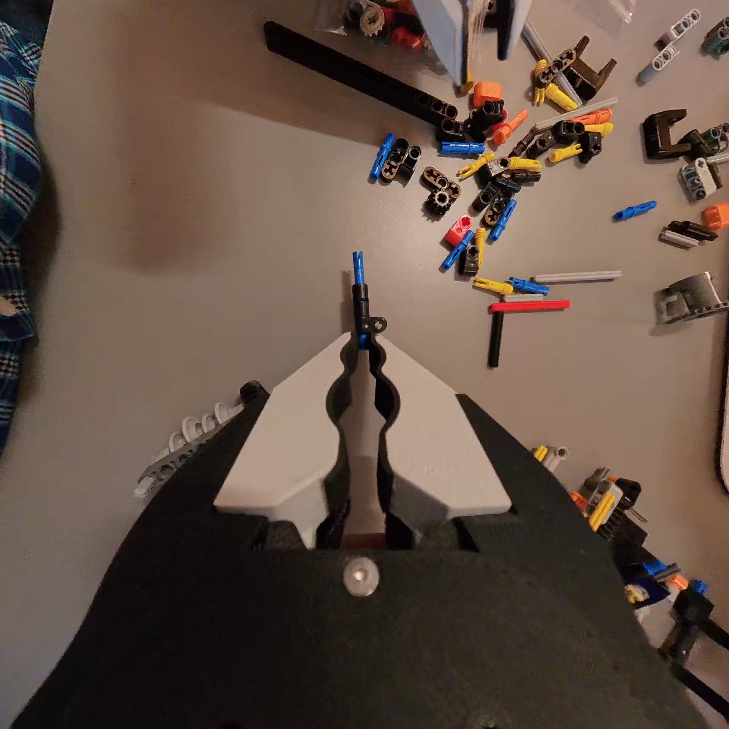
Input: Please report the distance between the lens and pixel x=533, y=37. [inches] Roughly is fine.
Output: That's 7 in.
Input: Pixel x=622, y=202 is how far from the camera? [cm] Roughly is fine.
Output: 18 cm or so.
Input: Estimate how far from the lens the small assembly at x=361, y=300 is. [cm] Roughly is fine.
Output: I'd say 15 cm.
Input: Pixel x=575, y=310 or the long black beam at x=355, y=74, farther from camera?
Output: Pixel x=575, y=310 is the farther one.
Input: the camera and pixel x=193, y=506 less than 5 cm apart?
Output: No.
